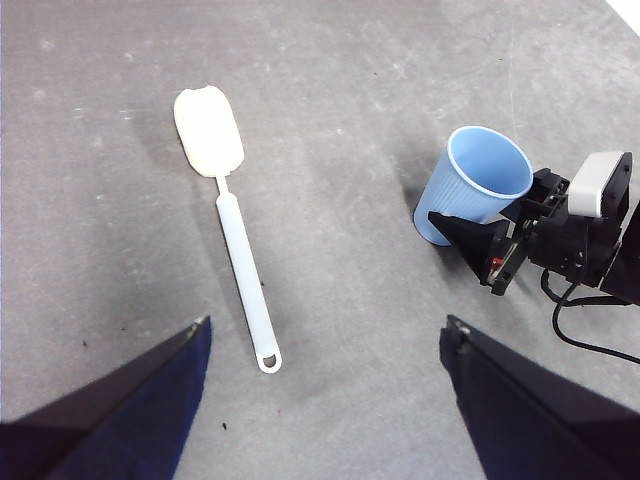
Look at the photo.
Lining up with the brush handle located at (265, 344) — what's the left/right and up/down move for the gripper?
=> The alignment correction needed for the brush handle in the gripper frame is 5.1 centimetres to the left and 13.9 centimetres down.
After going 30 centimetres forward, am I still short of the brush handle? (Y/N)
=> N.
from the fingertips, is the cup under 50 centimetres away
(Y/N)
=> Y.
